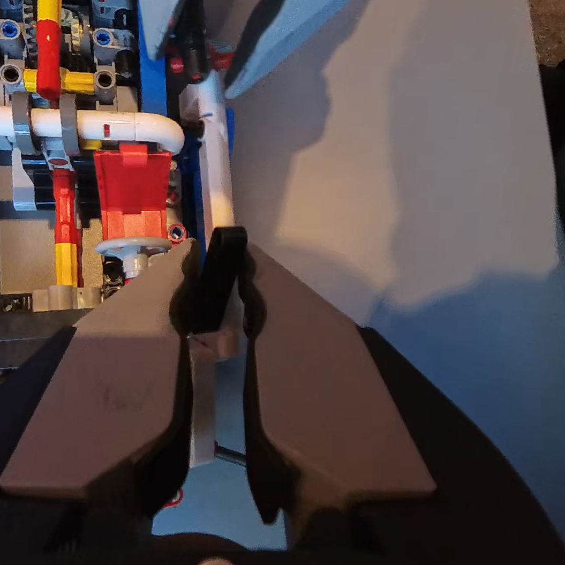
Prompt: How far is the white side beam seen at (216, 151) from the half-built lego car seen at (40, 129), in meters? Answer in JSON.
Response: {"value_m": 0.054}

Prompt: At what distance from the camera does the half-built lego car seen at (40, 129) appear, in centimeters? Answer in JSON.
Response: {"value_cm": 11.2}

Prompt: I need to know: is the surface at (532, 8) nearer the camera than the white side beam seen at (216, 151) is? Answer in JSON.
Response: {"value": false}

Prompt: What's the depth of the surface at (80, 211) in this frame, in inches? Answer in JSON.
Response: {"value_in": 5.8}

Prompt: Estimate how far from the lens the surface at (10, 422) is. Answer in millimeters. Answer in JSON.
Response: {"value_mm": 67}

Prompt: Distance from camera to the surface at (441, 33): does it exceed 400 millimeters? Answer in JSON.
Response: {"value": false}

